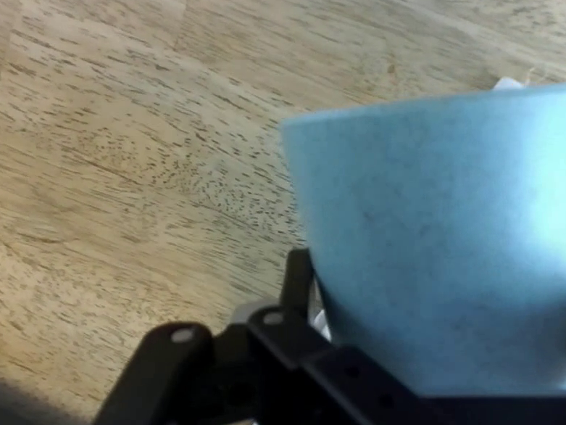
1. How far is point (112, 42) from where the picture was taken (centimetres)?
27.5 centimetres, roughly.
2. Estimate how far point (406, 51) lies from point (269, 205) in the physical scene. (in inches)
About 3.9 inches.
